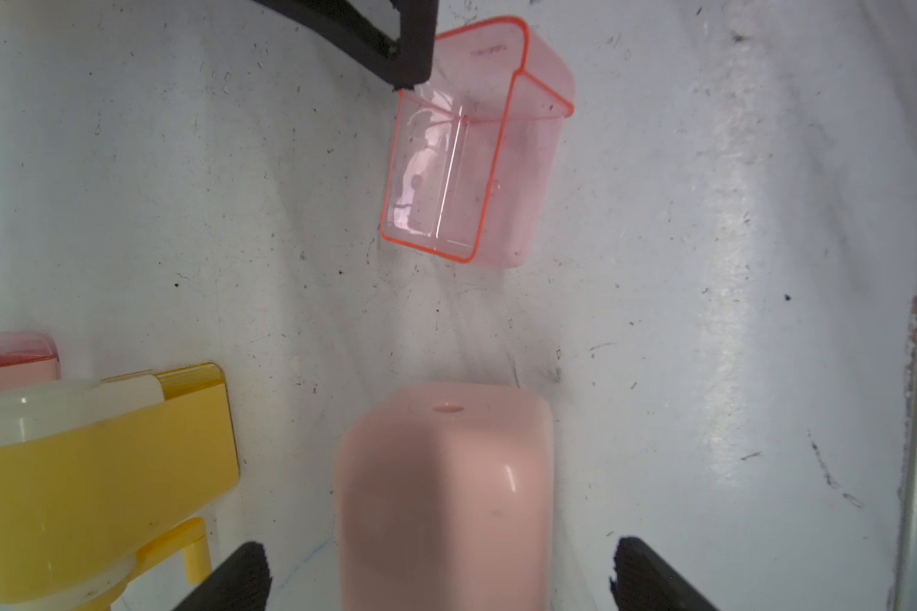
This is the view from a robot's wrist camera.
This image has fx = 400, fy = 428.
To center the pink tray at (458,178) on the gripper's axis, what sideways and vertical motion is required? Roughly is fine.
2 centimeters to the right; 7 centimeters up
If the gripper moves 20 centimeters in the direction it points, is it still short of the pink tray at (458,178), or not? True or false?
false
What vertical offset, in the gripper frame, lies between the sharpener at (442,496) and the gripper's approach axis? Roughly is fine.
2 centimeters up
